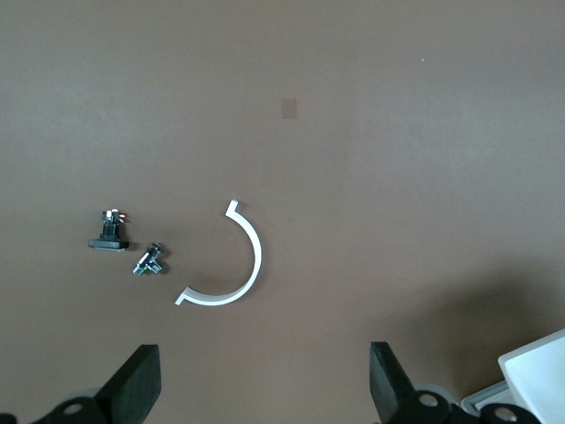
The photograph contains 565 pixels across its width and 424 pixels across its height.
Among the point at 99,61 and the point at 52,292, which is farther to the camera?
the point at 52,292

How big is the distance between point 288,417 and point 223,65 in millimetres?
596

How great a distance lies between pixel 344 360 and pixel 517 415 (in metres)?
0.547

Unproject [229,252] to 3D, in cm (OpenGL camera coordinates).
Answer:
(-8.7, -6.6, -58.6)

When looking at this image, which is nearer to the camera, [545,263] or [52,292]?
[545,263]

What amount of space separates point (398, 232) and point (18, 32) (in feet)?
2.196

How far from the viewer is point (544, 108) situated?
53.5 cm

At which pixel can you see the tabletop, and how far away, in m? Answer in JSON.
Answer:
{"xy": [406, 130], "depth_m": 0.549}

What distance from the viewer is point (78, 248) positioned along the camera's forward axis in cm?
59.7

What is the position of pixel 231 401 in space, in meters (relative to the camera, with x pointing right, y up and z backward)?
(-0.088, -0.332, -0.618)

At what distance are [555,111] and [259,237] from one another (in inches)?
19.59

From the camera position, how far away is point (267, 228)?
0.578m

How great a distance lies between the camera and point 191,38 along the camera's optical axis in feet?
1.795

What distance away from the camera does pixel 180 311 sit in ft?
1.975

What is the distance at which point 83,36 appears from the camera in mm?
554

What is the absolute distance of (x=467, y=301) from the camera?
0.577 m

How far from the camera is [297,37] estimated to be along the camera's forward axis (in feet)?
1.770
